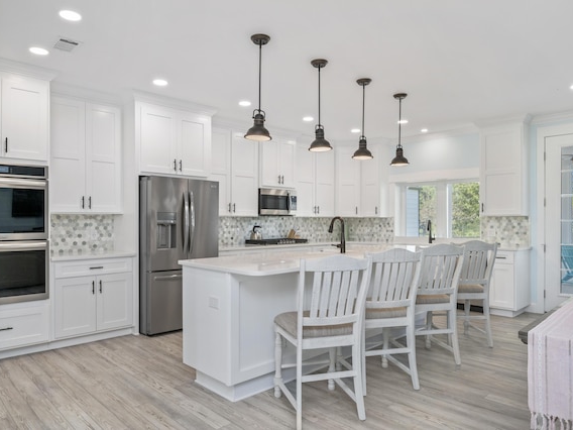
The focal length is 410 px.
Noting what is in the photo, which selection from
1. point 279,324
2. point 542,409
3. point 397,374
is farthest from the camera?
point 397,374

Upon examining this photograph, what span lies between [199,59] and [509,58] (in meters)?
2.61

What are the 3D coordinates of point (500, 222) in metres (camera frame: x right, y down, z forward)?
(3.01, 0.11, 5.73)

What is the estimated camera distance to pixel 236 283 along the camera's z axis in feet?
8.92

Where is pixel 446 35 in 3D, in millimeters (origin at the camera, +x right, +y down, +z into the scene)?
(1178, -1319, 3005)

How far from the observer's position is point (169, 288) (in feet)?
14.7

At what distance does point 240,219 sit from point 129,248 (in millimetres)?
1884

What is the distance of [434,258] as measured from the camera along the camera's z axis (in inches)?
133

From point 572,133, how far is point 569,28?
2755mm

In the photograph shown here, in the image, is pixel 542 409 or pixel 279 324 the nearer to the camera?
pixel 542 409

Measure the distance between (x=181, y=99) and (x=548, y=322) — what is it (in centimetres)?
411

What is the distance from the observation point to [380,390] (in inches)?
117

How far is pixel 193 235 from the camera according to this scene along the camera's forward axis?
4626mm

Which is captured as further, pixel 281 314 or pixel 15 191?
pixel 15 191

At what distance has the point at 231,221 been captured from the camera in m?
5.92

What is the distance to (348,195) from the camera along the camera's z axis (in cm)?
699

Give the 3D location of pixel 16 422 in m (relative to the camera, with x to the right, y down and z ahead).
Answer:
(-1.65, 1.27, 2.49)

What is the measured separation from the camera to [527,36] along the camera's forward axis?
3.01m

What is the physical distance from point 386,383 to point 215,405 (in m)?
1.29

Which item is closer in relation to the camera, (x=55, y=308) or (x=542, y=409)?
(x=542, y=409)

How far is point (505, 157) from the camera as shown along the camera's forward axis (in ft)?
17.8

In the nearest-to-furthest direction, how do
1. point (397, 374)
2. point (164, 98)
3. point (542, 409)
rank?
point (542, 409)
point (397, 374)
point (164, 98)

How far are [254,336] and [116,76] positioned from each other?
9.21 feet
